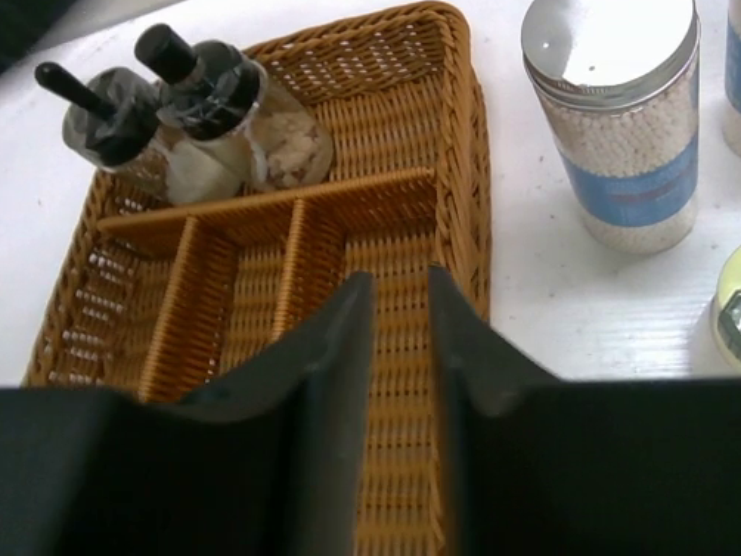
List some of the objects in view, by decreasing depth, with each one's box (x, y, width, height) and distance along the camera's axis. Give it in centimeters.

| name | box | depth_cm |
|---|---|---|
| brown wicker basket | [25, 1, 465, 554] | 42.2 |
| glass bottle with black stopper | [134, 24, 200, 166] | 32.6 |

